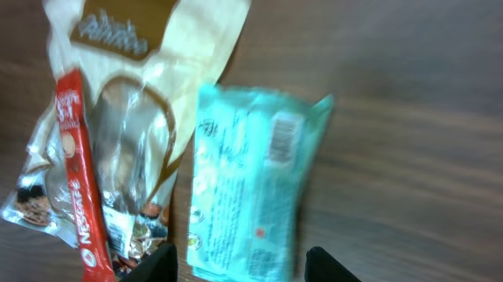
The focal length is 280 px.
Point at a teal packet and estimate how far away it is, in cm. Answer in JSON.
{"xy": [259, 127], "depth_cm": 16.3}
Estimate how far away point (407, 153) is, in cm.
15.3
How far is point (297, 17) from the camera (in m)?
0.161
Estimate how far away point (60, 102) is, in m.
0.204
